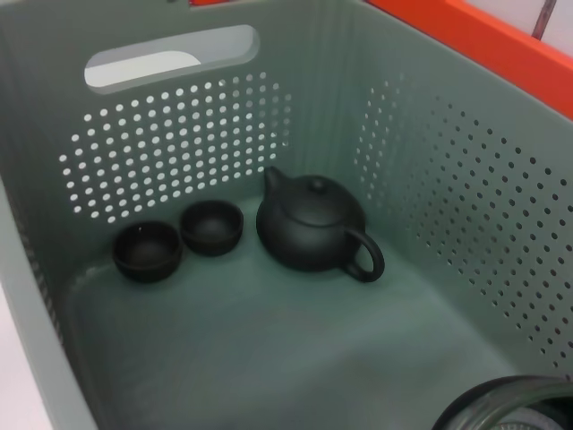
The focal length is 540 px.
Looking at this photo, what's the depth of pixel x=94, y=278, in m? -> 0.383 m.
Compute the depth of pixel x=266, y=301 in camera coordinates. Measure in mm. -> 380 mm.
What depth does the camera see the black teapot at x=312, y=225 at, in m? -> 0.381 m.
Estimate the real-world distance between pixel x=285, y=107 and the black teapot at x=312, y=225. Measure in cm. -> 9.5 cm.
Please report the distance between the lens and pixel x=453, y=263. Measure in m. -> 0.374 m.
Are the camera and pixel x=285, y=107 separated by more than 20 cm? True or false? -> True.
